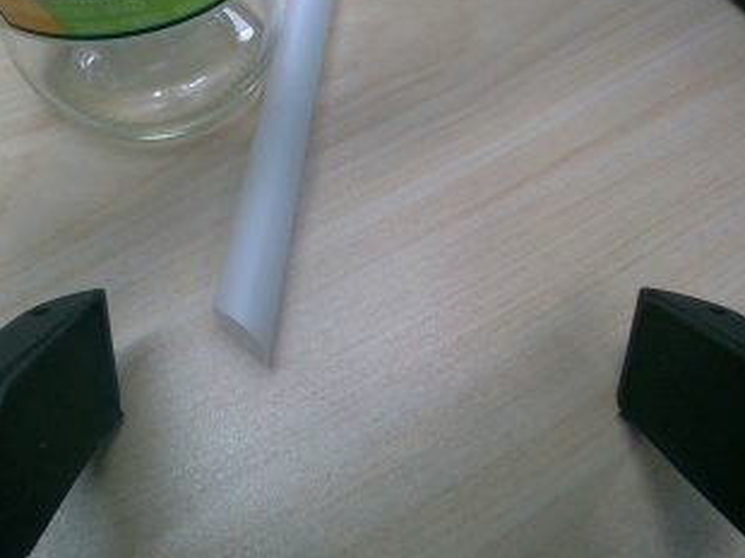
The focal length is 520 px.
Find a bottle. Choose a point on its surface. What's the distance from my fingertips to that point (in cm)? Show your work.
Where the fingertips would meet: at (362, 304), depth ≈ 11.2 cm
Bottle: at (142, 56), depth ≈ 10.5 cm
Forward = object depth − fingertip depth = 10.5 − 11.2 = -0.7 cm
Right of the fingertips ≈ -4.5 cm
Down from the fingertips ≈ -5.0 cm
Total distance = √(forward² + right² + down²) = √((-0.7)² + (-4.5)² + (-5.0)²) = 6.8 cm
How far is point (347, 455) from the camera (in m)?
0.091
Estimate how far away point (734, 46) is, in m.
0.141
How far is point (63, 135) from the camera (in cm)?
12.4
